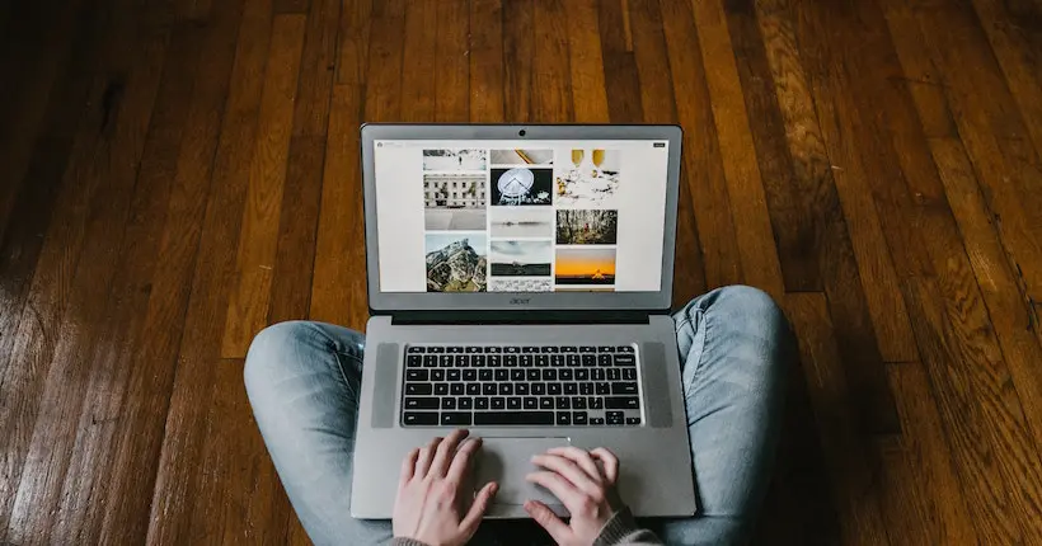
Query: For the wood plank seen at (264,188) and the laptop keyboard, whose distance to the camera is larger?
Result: The wood plank
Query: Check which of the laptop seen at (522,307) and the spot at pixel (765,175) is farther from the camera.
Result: The spot at pixel (765,175)
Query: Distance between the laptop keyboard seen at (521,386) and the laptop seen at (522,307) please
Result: About 0.10m
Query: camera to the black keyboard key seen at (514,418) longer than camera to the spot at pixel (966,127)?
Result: No
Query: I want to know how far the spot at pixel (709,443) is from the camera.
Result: About 1.74m
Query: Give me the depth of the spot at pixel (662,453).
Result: About 1.72m
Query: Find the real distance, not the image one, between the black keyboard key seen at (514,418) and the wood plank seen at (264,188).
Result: About 0.76m
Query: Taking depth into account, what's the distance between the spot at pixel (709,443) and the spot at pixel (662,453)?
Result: About 0.06m
